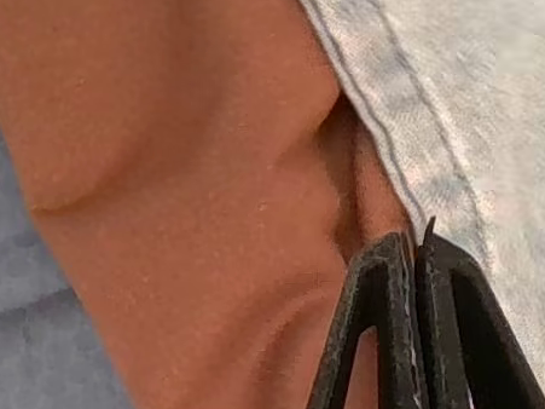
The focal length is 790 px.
How far does the surface at <285, 301> sit from the surface at <308, 4>, in inches? -> 2.7 in
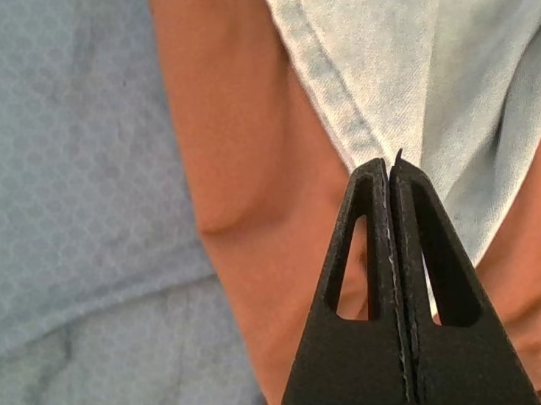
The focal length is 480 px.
How far does the surface at <85, 209> sit from the surface at <143, 40>, in inches? -> 3.4 in
